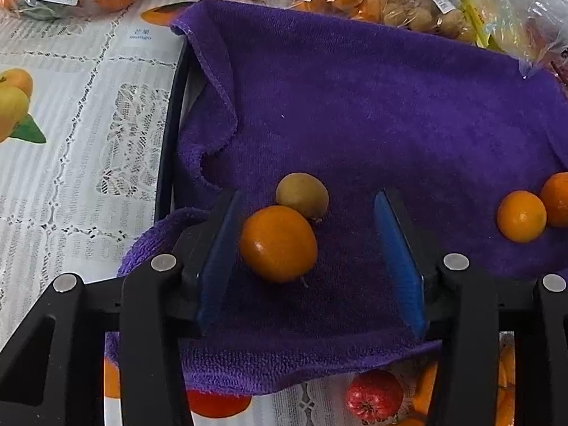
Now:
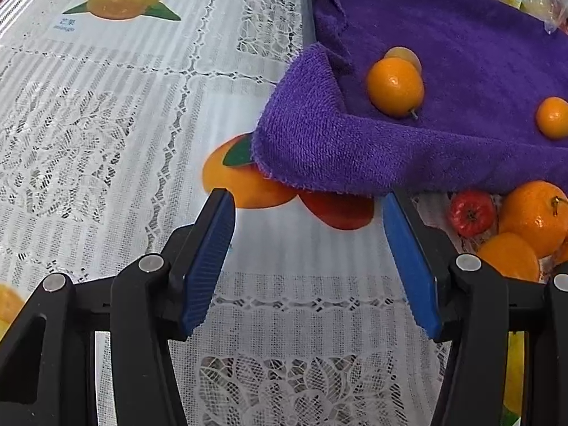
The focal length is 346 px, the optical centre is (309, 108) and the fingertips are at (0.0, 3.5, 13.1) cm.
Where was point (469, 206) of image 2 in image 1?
[364, 398]
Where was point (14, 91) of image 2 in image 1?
out of view
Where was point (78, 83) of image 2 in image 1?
out of view
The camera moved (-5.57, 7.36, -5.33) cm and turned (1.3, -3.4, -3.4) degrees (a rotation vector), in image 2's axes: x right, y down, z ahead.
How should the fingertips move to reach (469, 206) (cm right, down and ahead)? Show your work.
Match in image 1: (364, 398)
Lens distortion: too large to triangulate
Depth by eye ≈ 15.1 cm
Right of the camera ≈ 7.8 cm
Down from the camera ≈ 4.8 cm
Offset = (right, down, depth) - fingertips = (7.8, 4.8, 15.1) - (0.0, 3.5, 13.1) = (7.8, 1.3, 2.0) cm
Is that point where the fingertips would close? no
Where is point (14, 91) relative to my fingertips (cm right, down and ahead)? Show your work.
Match in image 1: out of view, so can't triangulate
Depth by eye ≈ 14.1 cm
Right of the camera ≈ -16.5 cm
Down from the camera ≈ -0.9 cm
Offset = (right, down, depth) - fingertips = (-16.5, -0.9, 14.1) - (0.0, 3.5, 13.1) = (-16.5, -4.4, 1.0) cm
Is that point where the fingertips would close? no
